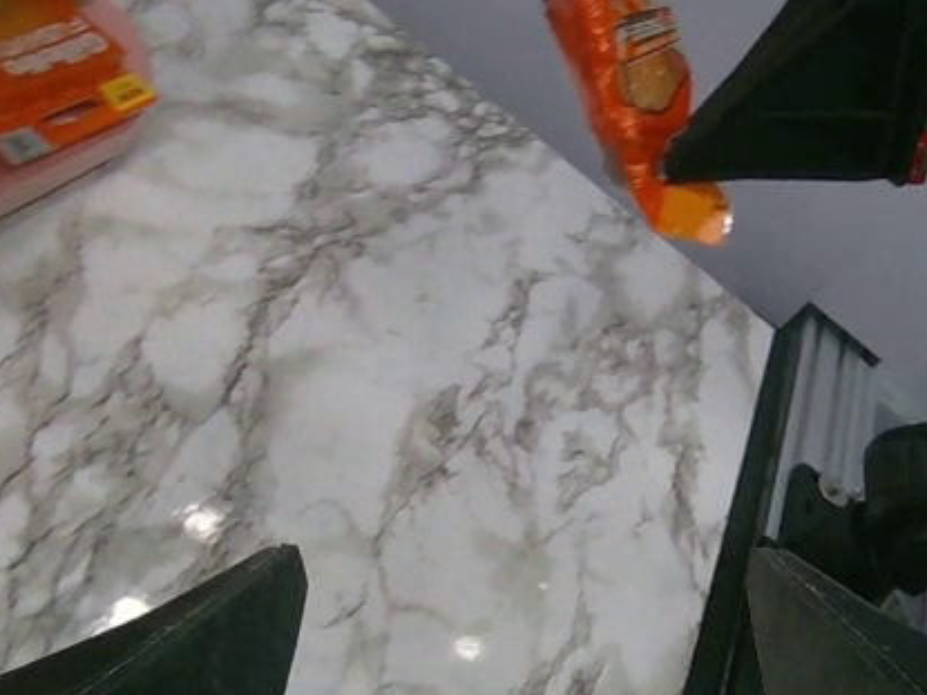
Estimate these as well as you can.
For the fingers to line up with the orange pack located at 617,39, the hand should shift 2.5 cm to the right.
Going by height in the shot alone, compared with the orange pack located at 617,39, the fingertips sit lower.
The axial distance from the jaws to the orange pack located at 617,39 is 20.8 cm.
